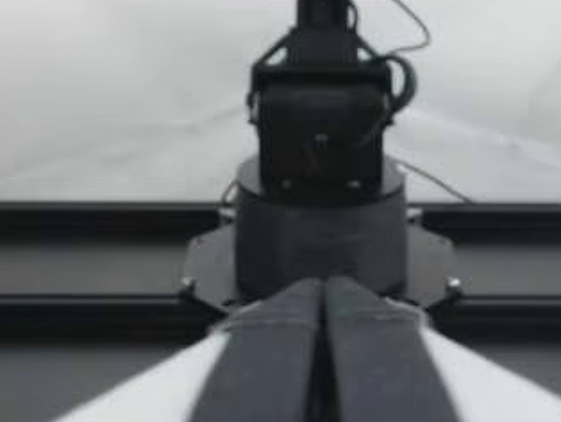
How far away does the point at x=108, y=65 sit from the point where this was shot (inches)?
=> 38.2 inches.
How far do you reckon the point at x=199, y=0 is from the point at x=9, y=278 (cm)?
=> 27.3 centimeters.
